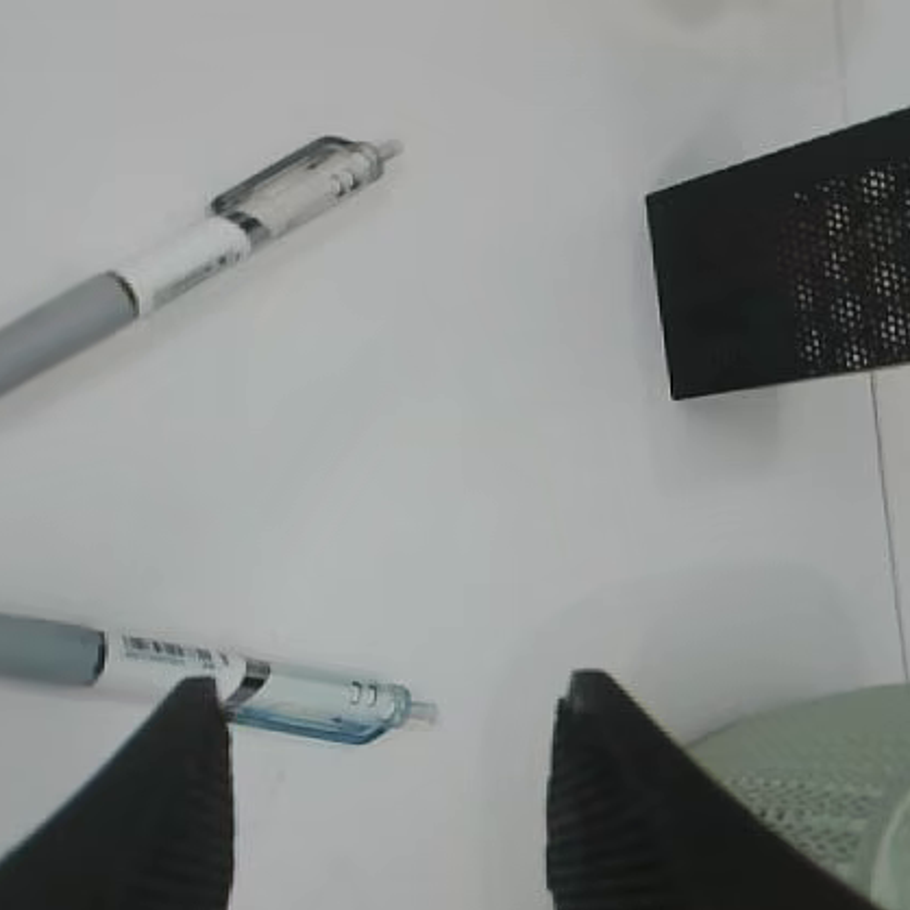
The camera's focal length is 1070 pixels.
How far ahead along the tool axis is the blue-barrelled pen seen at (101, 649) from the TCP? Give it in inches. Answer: 3.3 inches.
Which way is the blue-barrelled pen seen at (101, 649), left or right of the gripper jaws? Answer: Left.
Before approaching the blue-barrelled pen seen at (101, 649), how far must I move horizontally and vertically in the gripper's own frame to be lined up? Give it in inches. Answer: Left by 2.2 inches; down by 1.8 inches.
